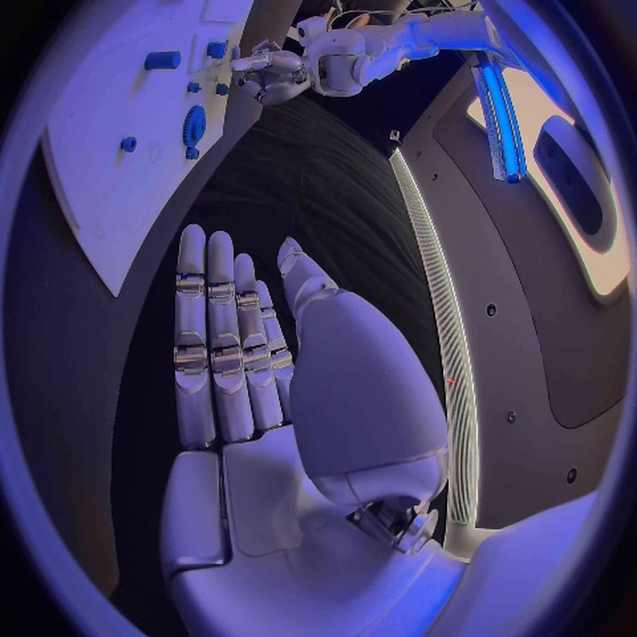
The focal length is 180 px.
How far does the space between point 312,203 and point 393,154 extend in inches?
101.79

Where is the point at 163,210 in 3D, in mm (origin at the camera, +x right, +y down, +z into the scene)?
(-268, -156, 236)

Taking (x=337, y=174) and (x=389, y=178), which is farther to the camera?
(x=389, y=178)

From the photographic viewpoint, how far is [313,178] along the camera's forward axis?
113.4cm

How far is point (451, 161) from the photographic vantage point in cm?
140.1

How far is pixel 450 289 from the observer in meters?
1.264

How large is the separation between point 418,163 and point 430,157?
204 mm

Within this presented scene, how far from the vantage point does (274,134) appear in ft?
3.660

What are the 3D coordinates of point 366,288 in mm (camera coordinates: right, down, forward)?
(318, -139, 1020)

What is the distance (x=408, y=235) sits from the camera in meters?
1.614

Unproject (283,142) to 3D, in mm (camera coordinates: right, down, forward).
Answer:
(-225, -1087, 1130)

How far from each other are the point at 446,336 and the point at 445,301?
24.6 centimetres

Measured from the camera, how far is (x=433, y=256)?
1.477 meters

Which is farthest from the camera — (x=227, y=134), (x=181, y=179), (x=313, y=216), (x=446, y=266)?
(x=446, y=266)

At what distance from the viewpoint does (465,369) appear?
1.020 metres

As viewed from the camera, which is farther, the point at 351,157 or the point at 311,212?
the point at 351,157

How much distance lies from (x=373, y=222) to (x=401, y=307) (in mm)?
599

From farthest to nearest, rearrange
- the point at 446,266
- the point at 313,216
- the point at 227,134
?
the point at 446,266, the point at 313,216, the point at 227,134

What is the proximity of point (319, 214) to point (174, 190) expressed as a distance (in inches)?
35.22

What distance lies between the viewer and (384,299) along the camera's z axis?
107.2cm

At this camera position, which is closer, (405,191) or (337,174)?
(337,174)

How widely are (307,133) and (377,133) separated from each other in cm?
174.3

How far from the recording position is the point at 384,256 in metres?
1.228
